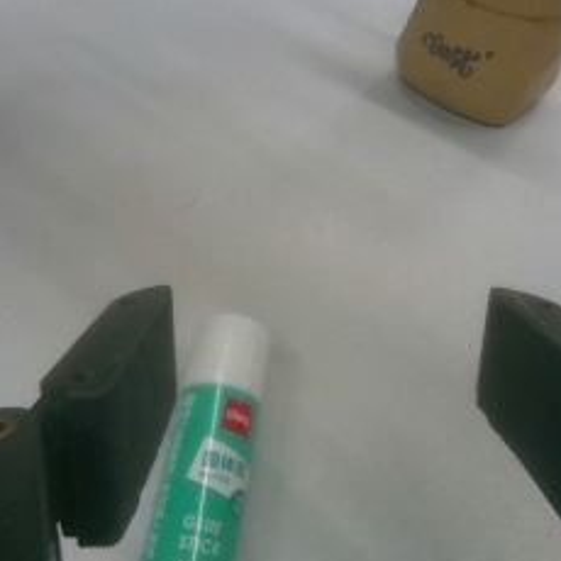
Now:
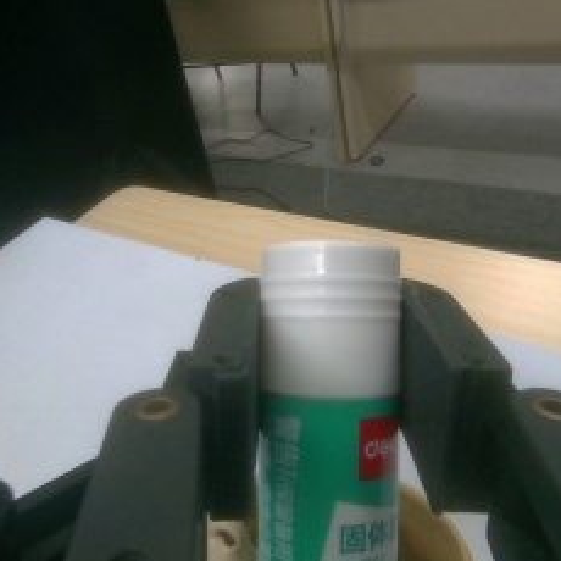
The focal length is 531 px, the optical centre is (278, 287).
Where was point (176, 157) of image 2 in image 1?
out of view
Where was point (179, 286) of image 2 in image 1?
out of view
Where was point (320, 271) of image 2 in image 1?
moved
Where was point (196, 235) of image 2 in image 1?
out of view
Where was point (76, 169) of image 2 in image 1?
out of view
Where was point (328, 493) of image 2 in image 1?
moved
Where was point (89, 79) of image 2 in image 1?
out of view
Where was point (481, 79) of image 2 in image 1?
out of view
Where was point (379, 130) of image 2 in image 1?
out of view
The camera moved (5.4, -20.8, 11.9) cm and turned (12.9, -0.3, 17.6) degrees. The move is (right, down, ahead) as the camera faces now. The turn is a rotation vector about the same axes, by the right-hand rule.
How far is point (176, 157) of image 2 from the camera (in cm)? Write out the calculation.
In image 1: out of view, so can't triangulate
Estimated depth ~ 130.7 cm
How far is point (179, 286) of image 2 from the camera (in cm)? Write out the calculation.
In image 1: out of view, so can't triangulate
Estimated depth ~ 38.6 cm
